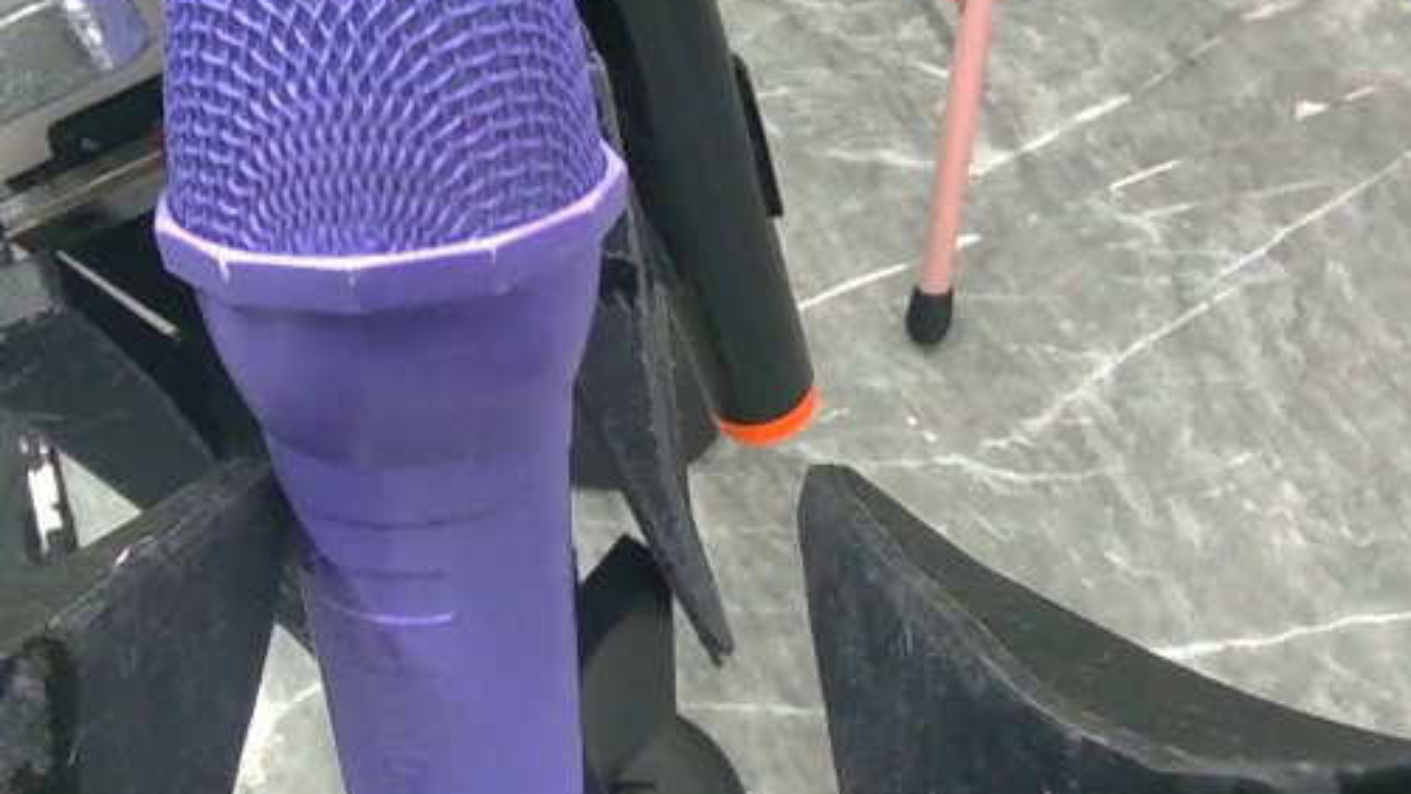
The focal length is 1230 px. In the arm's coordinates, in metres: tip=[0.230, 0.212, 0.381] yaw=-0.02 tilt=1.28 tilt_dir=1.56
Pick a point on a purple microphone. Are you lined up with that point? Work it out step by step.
Purple microphone: at (398, 313)
Spot straight below the gripper: (538, 488)
Gap right in the picture ≈ -0.010 m
Gap up in the picture ≈ 0.007 m
Picture right, in the arm's axes = (cos(yaw), sin(yaw)) = (cos(-0.02), sin(-0.02)) = (1.000, -0.020)
Picture up, in the arm's axes = (-sin(yaw), cos(yaw)) = (0.020, 1.000)
Move = gap right × picture right + gap up × picture up = -0.010 × (1.000, -0.020) + 0.007 × (0.020, 1.000) = (-0.010, 0.007) m
Target = tip + move = (0.230, 0.212) + (-0.010, 0.007) = (0.220, 0.219) m
Length of the move = √((-0.010)² + 0.007²) = 0.012 m
Lined up (within 0.02 m)? 0.012 < 0.02, so yes
